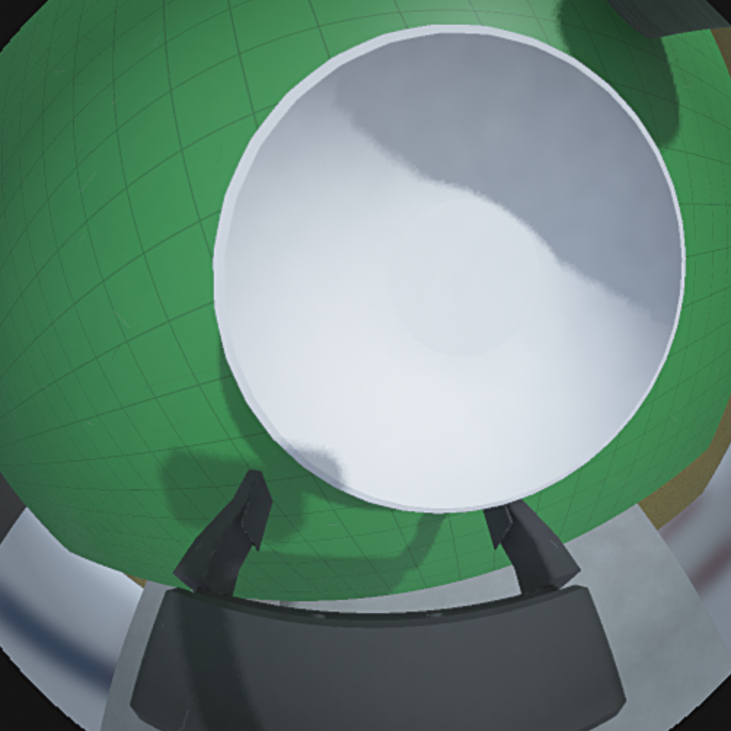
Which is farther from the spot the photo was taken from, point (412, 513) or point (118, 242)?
point (412, 513)
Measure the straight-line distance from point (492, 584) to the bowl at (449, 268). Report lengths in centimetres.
52.2 cm
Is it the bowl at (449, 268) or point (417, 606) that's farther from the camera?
point (417, 606)
